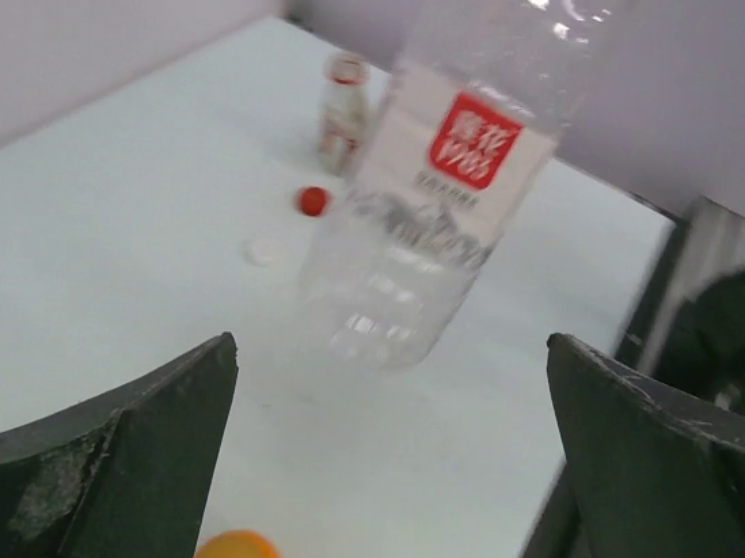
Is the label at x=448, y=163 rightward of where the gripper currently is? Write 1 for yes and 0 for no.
1
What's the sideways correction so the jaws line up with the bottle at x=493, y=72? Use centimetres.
Right by 3.2 centimeters
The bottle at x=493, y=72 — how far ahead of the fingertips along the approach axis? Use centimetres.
About 7.2 centimeters
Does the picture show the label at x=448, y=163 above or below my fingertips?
Above
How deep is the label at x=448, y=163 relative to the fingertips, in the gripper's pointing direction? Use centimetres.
About 5.8 centimeters
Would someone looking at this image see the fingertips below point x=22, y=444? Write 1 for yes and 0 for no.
0
